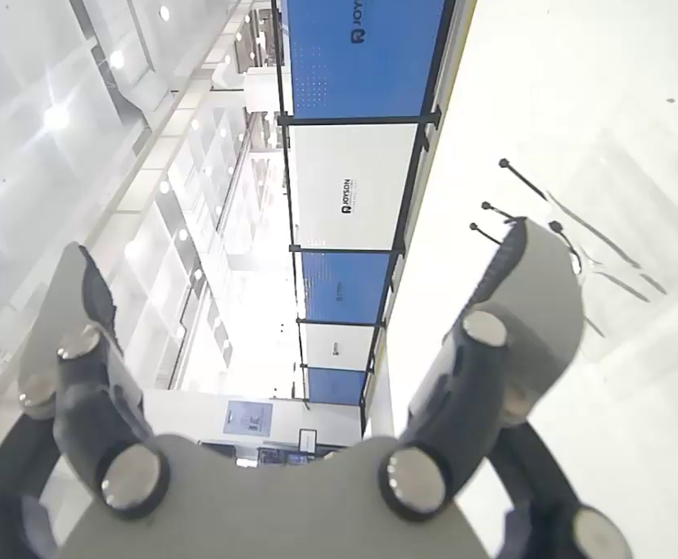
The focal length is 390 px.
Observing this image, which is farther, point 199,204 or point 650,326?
point 199,204

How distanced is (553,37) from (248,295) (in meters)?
7.736

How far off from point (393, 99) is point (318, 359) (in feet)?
10.332

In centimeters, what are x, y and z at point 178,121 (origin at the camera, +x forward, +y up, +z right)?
(680.8, 324.7, -324.6)

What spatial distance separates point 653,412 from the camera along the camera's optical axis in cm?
20.1

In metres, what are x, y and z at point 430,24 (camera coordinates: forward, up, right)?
(1.925, 1.404, 0.507)

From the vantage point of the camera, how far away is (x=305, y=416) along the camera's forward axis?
4.893 m

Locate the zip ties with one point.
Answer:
[508, 165]

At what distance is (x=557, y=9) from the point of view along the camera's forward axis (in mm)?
246

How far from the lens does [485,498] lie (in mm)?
401

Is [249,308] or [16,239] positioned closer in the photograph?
[16,239]

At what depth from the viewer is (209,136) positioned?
7.593 m

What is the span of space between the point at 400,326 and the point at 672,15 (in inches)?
25.58

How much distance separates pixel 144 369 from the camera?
652.1 cm

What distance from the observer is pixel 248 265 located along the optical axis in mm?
7675

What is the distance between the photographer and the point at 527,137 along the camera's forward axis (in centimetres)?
29.1

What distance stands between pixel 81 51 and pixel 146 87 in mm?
1382
